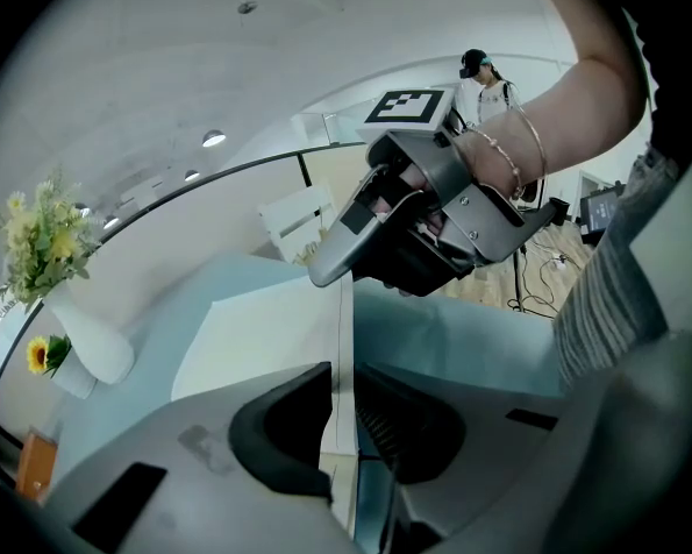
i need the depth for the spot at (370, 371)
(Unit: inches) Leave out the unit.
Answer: 3.5
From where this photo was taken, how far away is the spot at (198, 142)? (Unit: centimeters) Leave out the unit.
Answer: 264.0
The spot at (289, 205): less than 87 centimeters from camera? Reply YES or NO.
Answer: YES
